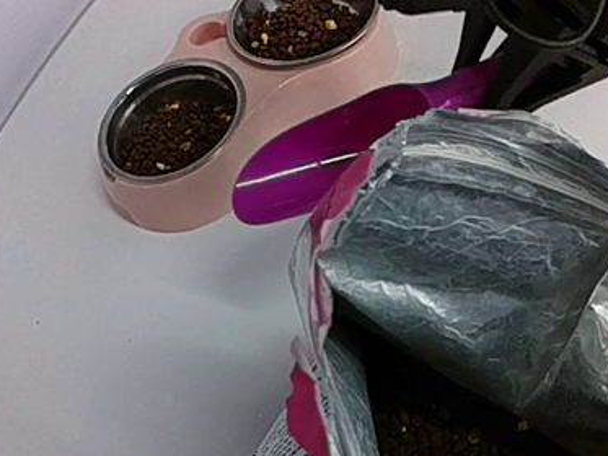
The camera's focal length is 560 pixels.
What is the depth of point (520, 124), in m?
0.118
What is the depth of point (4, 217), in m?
0.465
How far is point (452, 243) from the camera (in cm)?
15.5
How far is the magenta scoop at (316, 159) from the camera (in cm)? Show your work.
True size: about 14.1 cm
Endpoints: (234, 211), (456, 72)
Size in the image = sqrt((456 - 234)^2 + (211 - 72)^2) = 262 px
Distance = focal length * true size / size in the image = 560 * 14.1 / 262 = 30.1 cm
